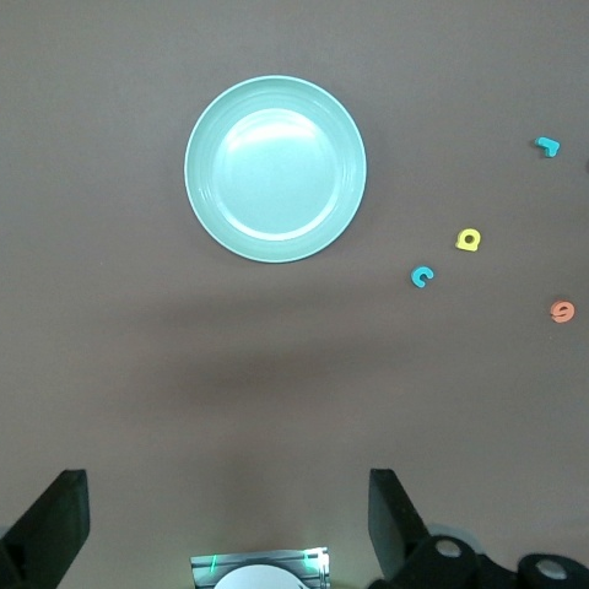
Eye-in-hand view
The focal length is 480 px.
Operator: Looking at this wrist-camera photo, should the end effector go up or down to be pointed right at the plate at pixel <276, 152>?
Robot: Up.
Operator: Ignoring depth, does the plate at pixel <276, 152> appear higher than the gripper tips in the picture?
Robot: Yes.
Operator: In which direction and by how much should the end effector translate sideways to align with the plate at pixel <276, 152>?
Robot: Right: 2.8 cm.
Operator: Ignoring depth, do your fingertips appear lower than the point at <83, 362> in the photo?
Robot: Yes.
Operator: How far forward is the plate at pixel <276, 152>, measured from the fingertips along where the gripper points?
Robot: 38.2 cm.
